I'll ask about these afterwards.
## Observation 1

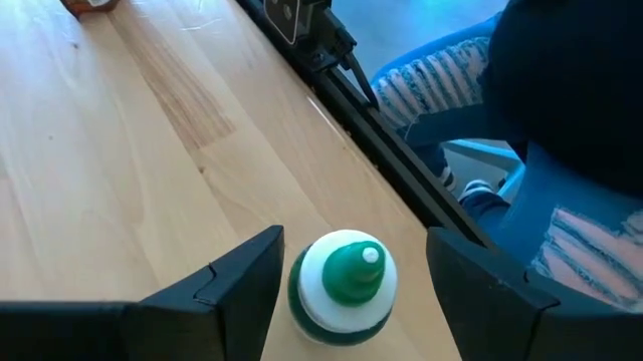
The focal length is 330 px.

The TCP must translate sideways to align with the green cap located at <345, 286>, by 5 mm to the left.
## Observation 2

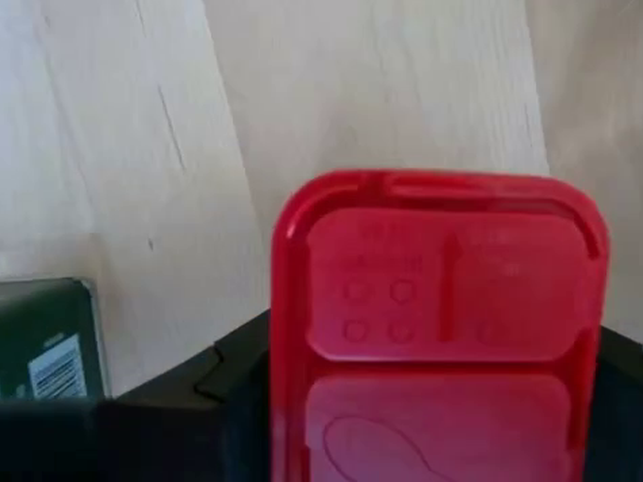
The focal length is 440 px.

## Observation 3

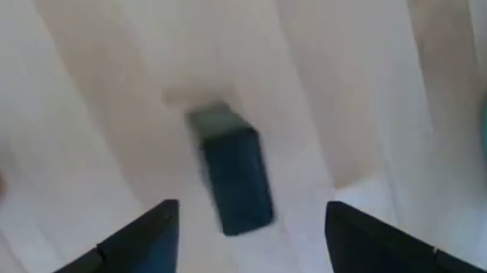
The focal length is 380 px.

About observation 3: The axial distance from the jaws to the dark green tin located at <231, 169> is 83 mm.
